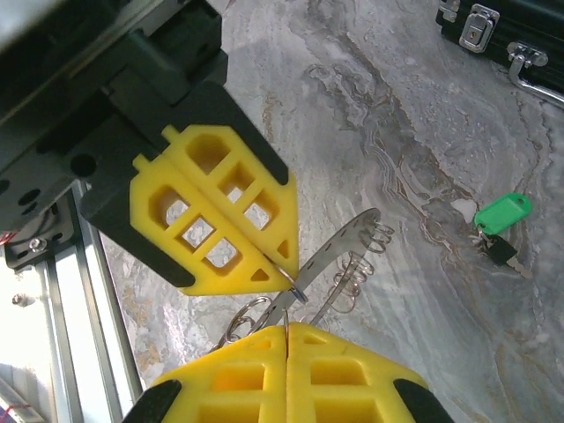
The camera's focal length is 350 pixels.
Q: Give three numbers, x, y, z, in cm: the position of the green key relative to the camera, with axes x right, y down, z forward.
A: 18.3, -0.3, 27.2
